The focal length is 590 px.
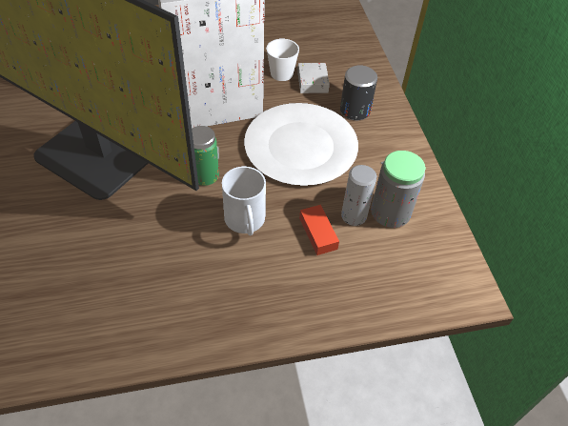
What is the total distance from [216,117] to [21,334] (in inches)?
24.51

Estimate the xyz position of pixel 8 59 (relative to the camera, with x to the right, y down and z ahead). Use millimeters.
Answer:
(-569, -317, 1206)

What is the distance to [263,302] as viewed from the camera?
1086 mm

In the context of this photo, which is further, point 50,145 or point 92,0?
point 50,145

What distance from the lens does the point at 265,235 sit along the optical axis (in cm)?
117.9

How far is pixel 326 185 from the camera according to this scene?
1267 millimetres

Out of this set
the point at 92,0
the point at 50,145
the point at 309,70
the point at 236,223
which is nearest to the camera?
the point at 92,0

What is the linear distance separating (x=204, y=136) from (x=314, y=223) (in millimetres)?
278

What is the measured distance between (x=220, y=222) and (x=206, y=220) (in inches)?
1.17

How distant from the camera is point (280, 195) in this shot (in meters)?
1.24

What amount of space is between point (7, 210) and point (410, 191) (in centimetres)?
81.0

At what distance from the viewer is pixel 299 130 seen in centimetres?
136.1

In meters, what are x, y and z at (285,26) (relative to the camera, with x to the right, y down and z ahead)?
(0.004, -0.514, 1.612)

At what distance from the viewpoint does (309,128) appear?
4.482ft

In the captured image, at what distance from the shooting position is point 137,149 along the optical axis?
113.6cm

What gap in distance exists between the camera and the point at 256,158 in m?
1.29

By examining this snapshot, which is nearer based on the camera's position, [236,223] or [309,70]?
[236,223]
